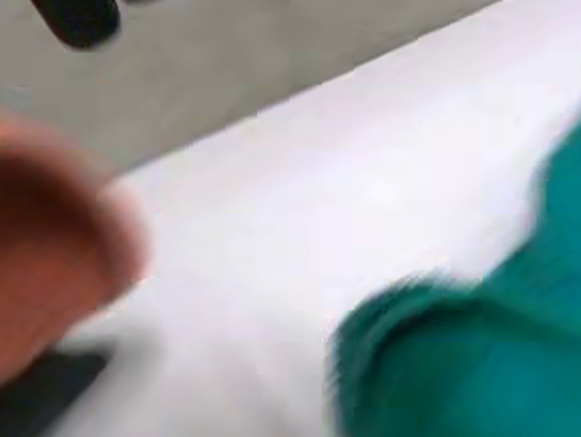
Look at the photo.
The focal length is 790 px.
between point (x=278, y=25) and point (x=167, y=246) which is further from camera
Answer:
point (x=278, y=25)
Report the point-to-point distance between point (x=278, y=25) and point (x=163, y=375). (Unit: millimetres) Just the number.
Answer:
407
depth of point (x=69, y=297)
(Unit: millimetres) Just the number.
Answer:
290
